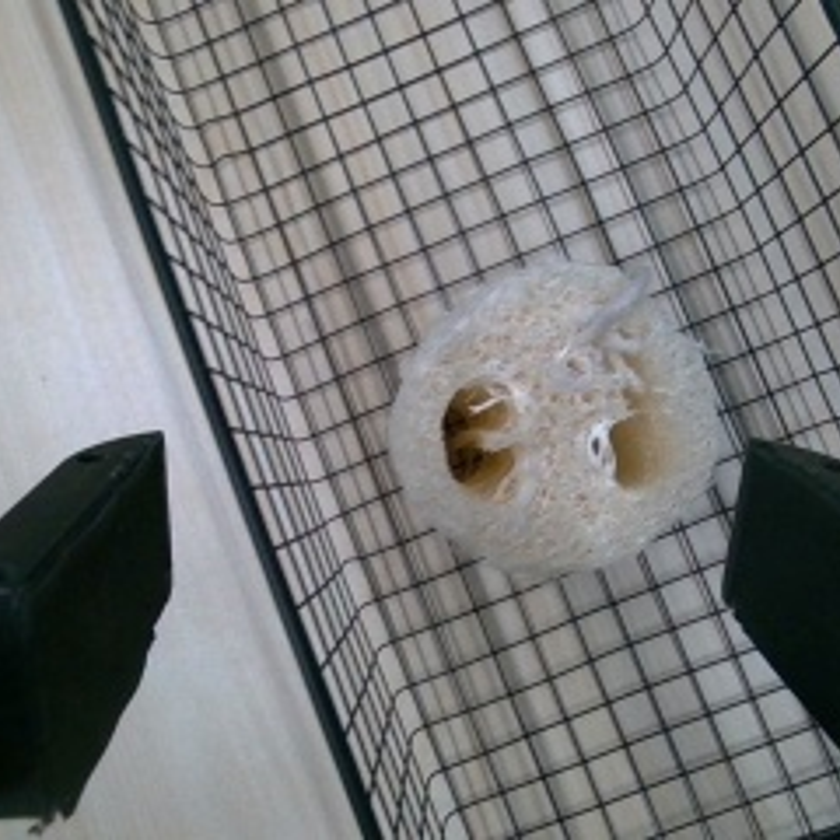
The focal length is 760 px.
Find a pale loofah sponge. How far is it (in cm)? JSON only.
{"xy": [551, 414], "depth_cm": 14.7}
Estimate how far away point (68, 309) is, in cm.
24.4
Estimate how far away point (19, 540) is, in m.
0.071
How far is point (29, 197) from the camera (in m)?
0.248
